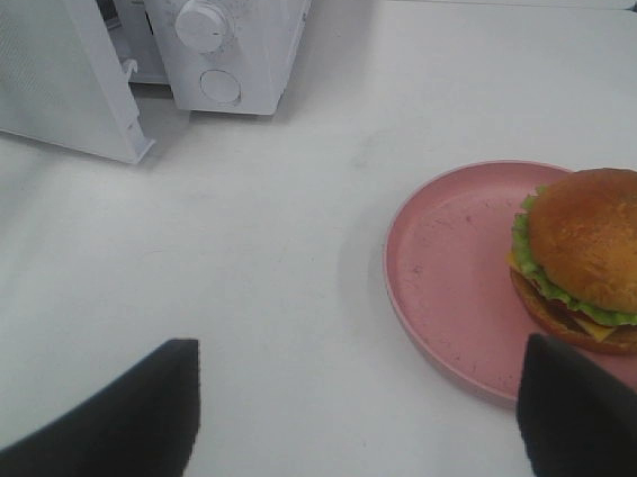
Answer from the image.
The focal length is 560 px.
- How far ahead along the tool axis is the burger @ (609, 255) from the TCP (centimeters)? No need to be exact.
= 19
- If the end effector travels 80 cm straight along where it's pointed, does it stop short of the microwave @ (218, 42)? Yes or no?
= No
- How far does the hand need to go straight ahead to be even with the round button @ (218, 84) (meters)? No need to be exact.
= 0.41
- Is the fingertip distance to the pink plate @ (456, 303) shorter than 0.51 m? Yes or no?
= Yes
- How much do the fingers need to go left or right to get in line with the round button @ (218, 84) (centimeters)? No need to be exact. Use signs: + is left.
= 12
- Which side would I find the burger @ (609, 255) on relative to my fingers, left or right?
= right
